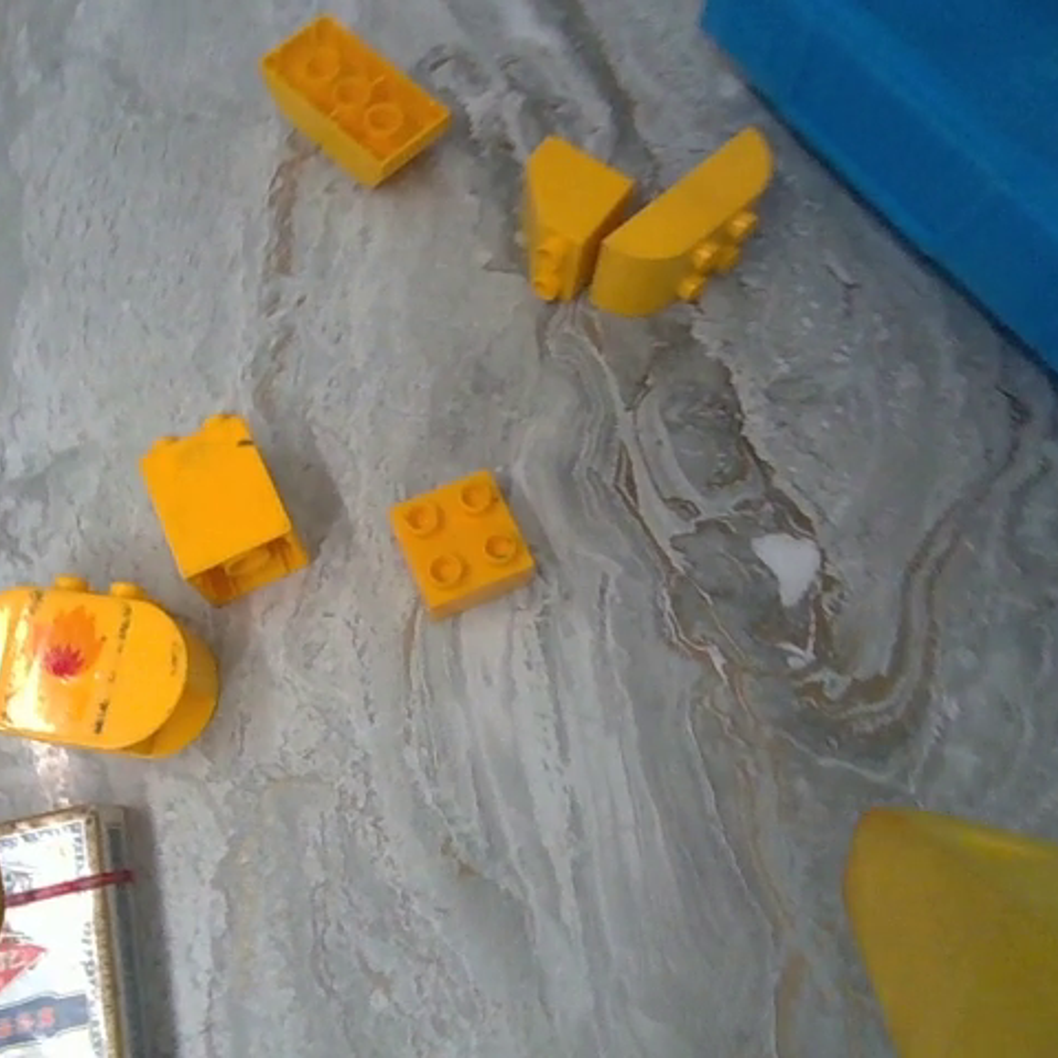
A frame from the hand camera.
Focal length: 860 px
(1) Seen from the camera, in which direction would pushing the square brick at column 461, row 541 sideways never bring it nearer to the tall brick at column 219, row 508: left or right?
Solution: right
(2) If this photo were flipped horizontally, which side would the card box at column 49, row 948 be on, left or right?
Solution: right
